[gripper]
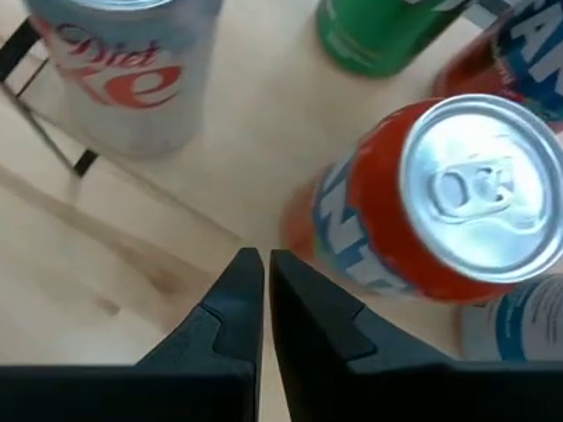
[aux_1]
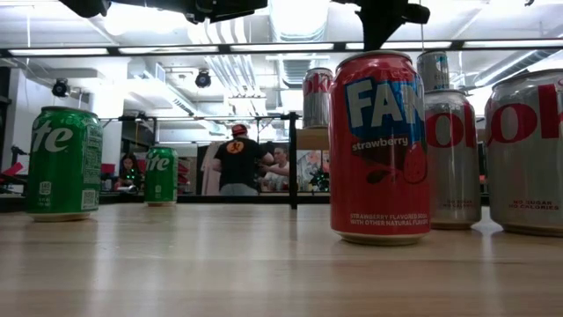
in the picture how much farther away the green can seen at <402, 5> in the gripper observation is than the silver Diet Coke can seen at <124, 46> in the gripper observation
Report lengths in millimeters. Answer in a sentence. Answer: The front-to-back separation from the silver Diet Coke can seen at <124, 46> in the gripper observation back to the green can seen at <402, 5> in the gripper observation is 75 millimeters.
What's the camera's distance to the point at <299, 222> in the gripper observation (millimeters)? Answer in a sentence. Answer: The point at <299, 222> in the gripper observation is at a depth of 230 millimeters.
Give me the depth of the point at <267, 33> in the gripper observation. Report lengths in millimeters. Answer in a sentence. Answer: The range from the camera to the point at <267, 33> in the gripper observation is 261 millimeters.
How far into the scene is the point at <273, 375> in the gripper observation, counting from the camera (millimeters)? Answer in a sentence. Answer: Looking through the camera, the point at <273, 375> in the gripper observation is about 372 millimeters away.
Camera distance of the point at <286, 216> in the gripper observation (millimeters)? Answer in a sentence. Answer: Relative to the camera, the point at <286, 216> in the gripper observation sits at a depth of 243 millimeters.
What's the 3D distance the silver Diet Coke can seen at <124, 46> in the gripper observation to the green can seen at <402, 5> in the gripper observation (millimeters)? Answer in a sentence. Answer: The real-world distance between the silver Diet Coke can seen at <124, 46> in the gripper observation and the green can seen at <402, 5> in the gripper observation is approximately 130 millimeters.
